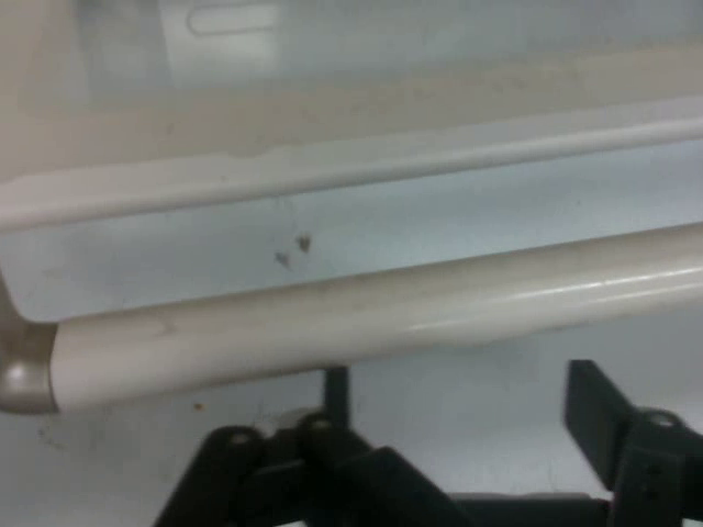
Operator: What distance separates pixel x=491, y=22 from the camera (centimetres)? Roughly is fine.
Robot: 32cm
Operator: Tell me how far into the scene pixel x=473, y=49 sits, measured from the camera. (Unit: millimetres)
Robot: 313mm
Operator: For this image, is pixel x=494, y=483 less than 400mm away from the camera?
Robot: yes
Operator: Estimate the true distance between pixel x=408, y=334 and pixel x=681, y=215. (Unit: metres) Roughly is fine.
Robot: 0.20m
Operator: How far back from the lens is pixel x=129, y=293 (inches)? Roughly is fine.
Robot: 11in
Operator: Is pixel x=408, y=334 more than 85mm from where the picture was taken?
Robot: yes
